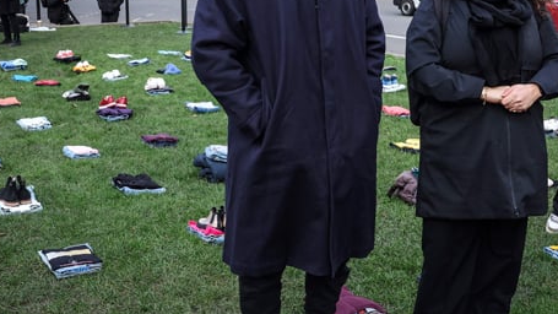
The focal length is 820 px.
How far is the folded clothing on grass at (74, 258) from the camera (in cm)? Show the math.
Endpoints: (45, 265), (99, 257)
Real size ≈ 33.2 cm
Apparent size = √((99 - 45)² + (265 - 257)²) = 55 px
Distance = focal length × real size / apparent size = 820 × 33.2 / 55 = 495.0 cm
